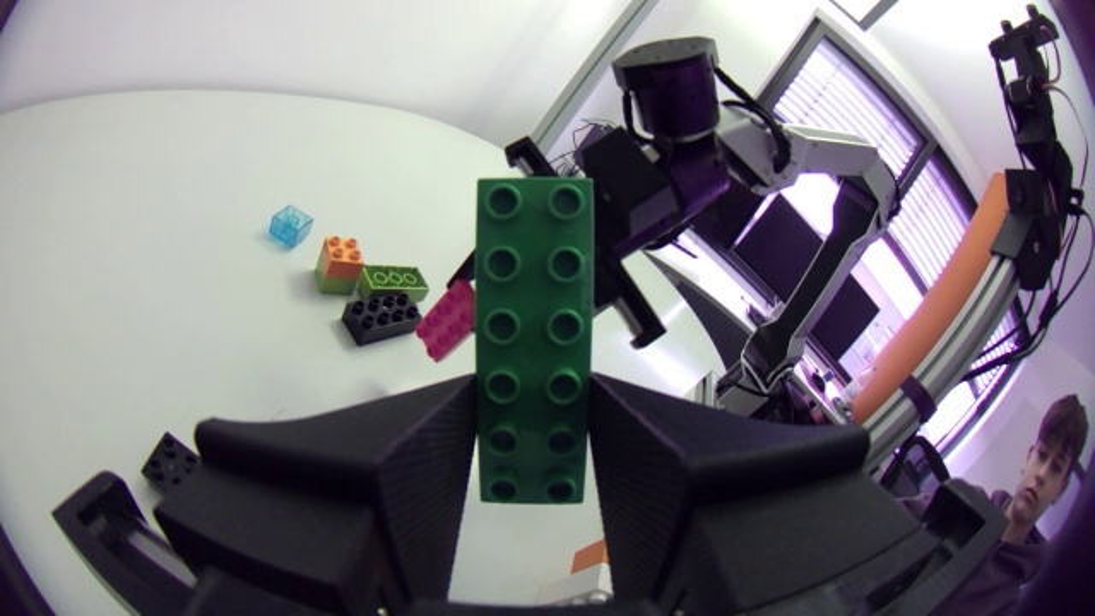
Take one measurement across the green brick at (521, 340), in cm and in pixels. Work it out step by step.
Real span: about 3.1 cm
Opposite edges: (476, 340), (591, 340)
Apparent span = 591 - 476 = 115 px
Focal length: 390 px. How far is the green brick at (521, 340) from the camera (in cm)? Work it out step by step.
Depth = focal length * real span / apparent span = 390 * 3.1 / 115 = 10.5 cm
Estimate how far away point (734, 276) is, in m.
1.948
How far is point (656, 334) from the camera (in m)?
0.226
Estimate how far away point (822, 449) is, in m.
0.037
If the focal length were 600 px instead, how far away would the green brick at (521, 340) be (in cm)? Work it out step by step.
Depth = focal length * real span / apparent span = 600 * 3.1 / 115 = 16.2 cm
